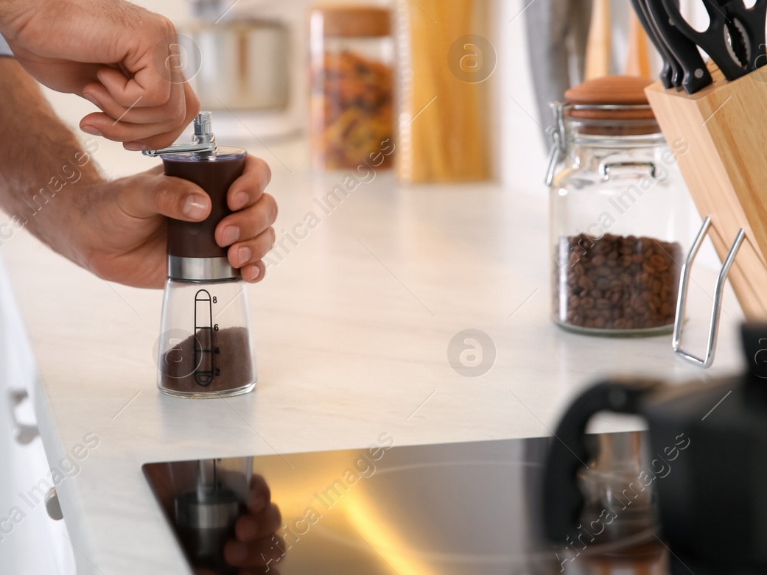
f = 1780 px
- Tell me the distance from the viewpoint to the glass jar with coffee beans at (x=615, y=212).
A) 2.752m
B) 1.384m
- B
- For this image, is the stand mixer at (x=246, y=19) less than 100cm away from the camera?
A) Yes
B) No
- B
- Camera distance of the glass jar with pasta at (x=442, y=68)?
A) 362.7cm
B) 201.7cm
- B
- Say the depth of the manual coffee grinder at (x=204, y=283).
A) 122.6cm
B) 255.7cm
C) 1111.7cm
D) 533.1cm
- A
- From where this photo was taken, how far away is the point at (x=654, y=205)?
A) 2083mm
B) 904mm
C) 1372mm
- C
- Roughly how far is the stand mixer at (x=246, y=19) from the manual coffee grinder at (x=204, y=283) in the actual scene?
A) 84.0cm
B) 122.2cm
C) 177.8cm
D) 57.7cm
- B
